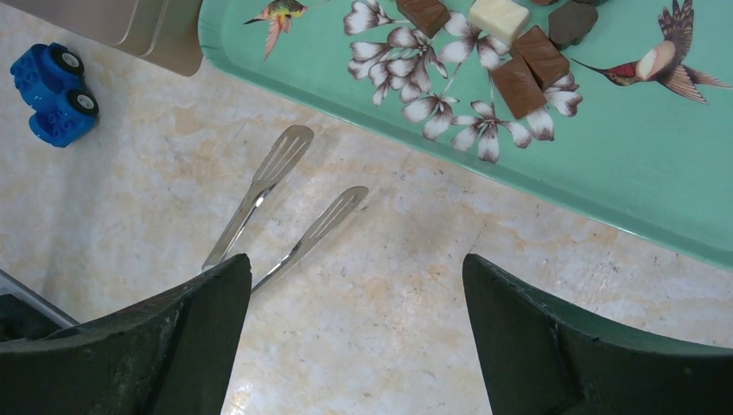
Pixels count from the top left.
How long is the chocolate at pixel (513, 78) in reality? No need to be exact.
34 millimeters
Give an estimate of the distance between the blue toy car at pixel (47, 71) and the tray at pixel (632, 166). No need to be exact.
501 millimeters
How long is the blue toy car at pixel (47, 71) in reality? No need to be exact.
96 millimeters
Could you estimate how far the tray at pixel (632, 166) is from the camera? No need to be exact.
229 millimeters
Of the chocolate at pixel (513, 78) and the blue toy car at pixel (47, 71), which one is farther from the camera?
the blue toy car
